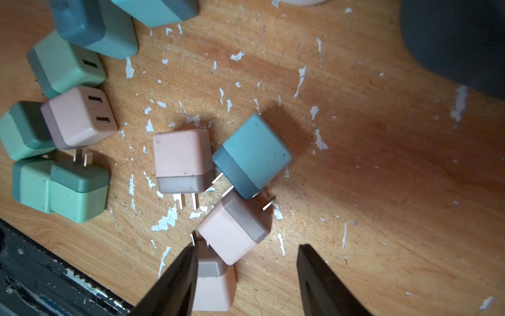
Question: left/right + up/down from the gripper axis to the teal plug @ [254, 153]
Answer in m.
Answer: 0.004 m right and 0.034 m up

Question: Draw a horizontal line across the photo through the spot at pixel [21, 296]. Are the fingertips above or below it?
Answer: above

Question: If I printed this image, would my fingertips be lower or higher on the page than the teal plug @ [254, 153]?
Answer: lower

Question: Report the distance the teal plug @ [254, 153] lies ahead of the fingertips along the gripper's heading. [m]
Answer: 0.046 m

